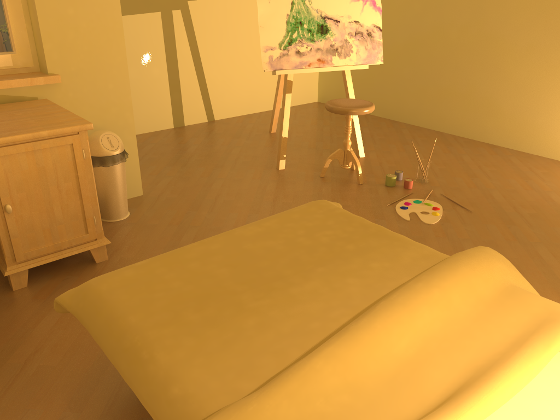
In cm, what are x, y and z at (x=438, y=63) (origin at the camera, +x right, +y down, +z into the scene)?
(152, -140, 463)

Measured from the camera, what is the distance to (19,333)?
77.5 inches

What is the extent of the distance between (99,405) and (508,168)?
11.2 feet

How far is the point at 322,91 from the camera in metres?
5.90

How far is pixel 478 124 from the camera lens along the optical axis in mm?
4485

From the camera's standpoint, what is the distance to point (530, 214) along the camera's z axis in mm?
3056

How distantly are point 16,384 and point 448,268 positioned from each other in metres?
1.54

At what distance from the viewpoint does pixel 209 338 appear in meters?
1.31

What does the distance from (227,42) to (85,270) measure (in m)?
3.24

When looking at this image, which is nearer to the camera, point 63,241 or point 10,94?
point 63,241

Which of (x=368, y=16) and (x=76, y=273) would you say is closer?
(x=76, y=273)

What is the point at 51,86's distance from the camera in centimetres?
269

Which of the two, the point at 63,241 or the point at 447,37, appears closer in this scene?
the point at 63,241

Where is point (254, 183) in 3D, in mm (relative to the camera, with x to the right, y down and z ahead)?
(-183, -191, 3498)

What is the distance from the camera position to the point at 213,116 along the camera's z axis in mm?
5101

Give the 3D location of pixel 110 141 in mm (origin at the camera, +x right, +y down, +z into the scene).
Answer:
(-960, -386, 2750)

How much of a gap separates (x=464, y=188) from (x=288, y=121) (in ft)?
4.51

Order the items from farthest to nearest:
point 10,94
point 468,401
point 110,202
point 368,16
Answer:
point 368,16 > point 110,202 > point 10,94 > point 468,401

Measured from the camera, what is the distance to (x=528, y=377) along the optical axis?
116cm

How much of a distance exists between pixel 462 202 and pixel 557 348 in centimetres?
207

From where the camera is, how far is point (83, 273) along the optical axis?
2.39 meters

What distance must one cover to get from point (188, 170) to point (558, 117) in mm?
3003

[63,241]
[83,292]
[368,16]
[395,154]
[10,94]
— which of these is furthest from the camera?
[395,154]
